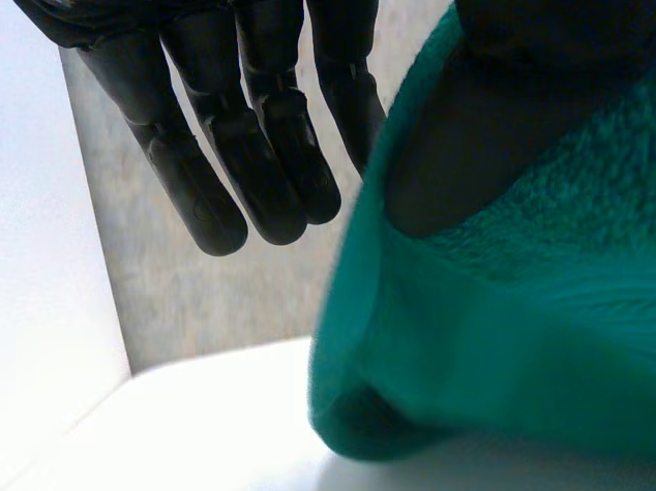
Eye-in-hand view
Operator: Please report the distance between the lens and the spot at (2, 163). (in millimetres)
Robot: 413 mm.
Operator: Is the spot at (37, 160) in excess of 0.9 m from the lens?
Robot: No.
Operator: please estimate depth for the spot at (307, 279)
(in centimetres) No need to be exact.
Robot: 59 cm.
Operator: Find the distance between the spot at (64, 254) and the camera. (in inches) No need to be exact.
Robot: 19 in.
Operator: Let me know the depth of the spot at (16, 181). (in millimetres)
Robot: 425 mm.
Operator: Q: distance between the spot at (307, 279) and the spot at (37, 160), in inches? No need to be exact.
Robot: 14 in.
